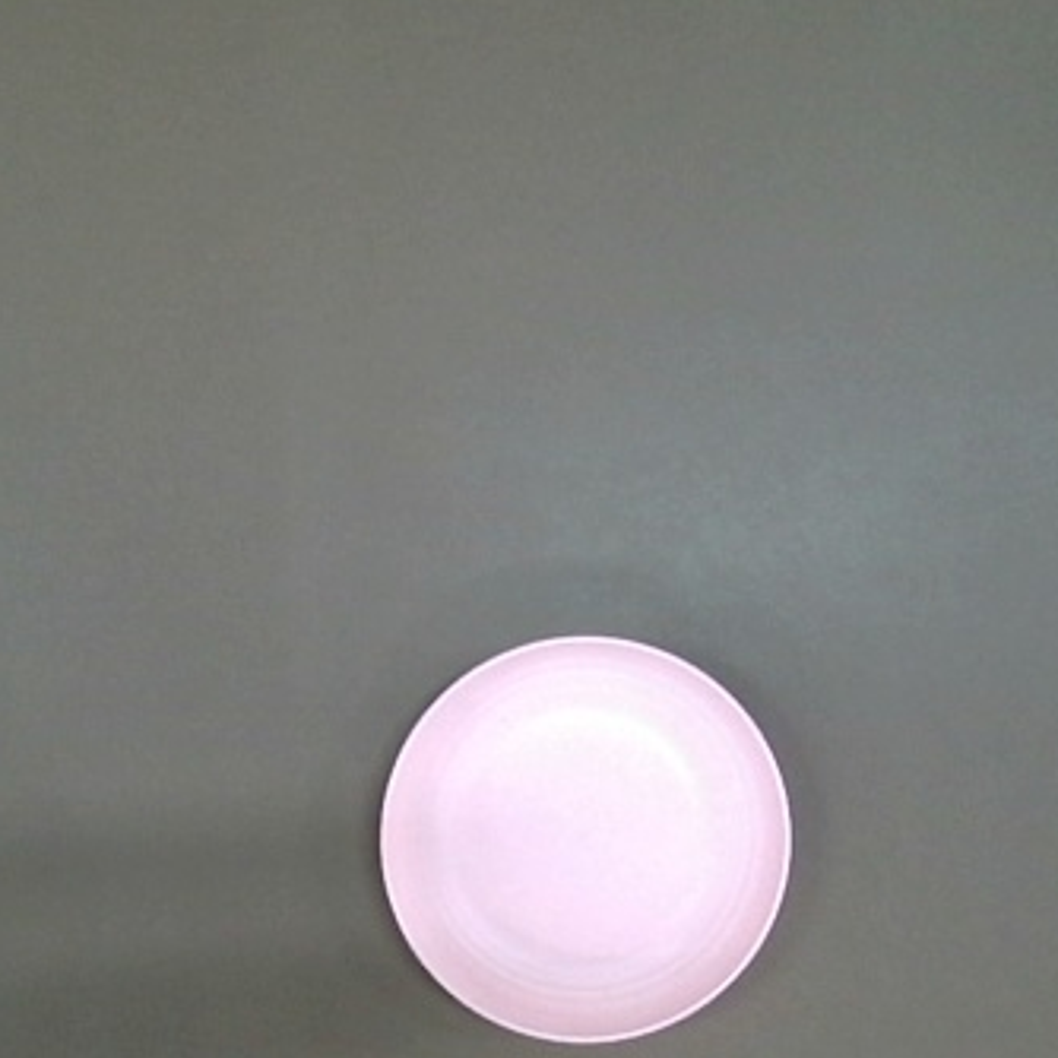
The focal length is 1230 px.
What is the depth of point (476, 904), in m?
0.60
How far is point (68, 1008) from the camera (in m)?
0.62
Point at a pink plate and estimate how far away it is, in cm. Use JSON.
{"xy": [587, 844], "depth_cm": 60.2}
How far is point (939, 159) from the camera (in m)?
0.59
